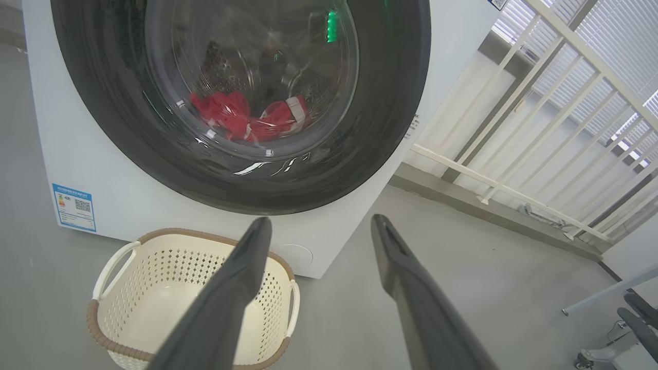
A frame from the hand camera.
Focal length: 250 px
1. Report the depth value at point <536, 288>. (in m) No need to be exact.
1.3
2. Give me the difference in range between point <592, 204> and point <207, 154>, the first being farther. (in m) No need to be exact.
1.5
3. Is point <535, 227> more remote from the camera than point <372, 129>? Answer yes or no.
Yes
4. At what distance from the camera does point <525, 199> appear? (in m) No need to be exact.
1.9
